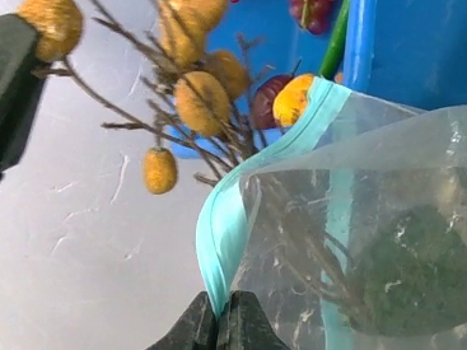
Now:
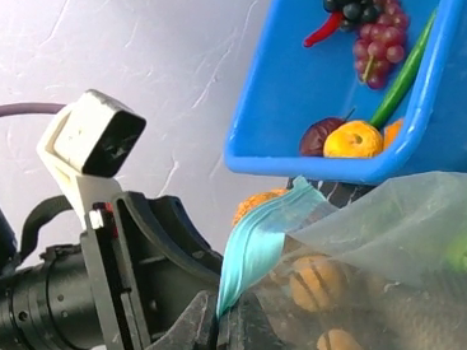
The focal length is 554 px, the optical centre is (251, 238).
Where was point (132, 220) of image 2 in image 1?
moved
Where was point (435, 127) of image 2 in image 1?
[382, 73]
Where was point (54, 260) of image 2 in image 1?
moved
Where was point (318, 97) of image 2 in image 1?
[260, 55]
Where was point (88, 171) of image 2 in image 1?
moved
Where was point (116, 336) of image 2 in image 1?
out of view
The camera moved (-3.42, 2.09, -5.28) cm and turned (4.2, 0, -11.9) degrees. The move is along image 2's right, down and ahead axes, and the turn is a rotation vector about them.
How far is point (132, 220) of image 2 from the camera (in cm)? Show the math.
In image 1: it moved, so can't triangulate
Depth by eye ≈ 28.4 cm
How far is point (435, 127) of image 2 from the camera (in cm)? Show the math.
In image 1: (382, 73)
Lens distortion: small
Without the rotation = (382, 73) rotated by (-4.2, 0, 11.9) degrees = (406, 146)
Shift in x = 406 - 435 = -29 px
Pixels from centre = 406 - 251 = 155 px
Depth = (focal length × move right - pixels from centre × move ahead) / shift = (554 × (-3.42) - 155 × (-5.28)) / (-29) = (-1894.68 - (-818.4)) / (-29) = -1076.28 / (-29) = 37.1 cm
